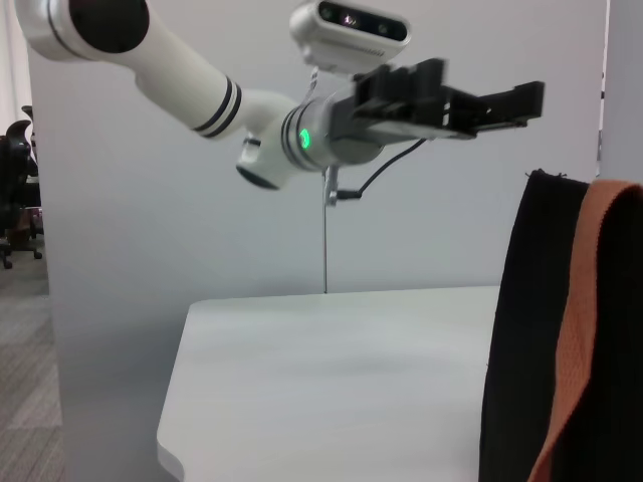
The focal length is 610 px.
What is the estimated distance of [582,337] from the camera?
9.84 inches

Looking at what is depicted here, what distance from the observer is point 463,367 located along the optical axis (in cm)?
61.8

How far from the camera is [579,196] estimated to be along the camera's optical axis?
1.011 ft

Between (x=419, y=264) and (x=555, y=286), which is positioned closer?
(x=555, y=286)

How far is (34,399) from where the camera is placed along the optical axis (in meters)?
2.101

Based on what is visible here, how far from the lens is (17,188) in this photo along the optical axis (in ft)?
14.333

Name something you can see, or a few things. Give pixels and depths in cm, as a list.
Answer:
- bag (548,331): 31.8 cm

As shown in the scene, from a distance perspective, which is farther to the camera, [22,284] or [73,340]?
[22,284]

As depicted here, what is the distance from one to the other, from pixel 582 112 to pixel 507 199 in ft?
0.524

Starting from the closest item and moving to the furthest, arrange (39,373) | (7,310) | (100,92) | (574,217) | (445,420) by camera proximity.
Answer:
1. (574,217)
2. (445,420)
3. (100,92)
4. (39,373)
5. (7,310)

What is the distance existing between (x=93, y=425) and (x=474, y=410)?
62.0 centimetres

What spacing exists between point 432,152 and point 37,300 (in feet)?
10.056

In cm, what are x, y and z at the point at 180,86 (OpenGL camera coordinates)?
(-12.3, 12.9, -50.7)

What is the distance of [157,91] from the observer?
50.8 cm

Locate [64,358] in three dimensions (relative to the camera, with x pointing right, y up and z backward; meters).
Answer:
(-0.379, -0.168, -0.883)

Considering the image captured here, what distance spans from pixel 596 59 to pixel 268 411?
68.9 centimetres

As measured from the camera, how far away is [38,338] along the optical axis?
273.1cm

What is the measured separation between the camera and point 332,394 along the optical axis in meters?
0.552
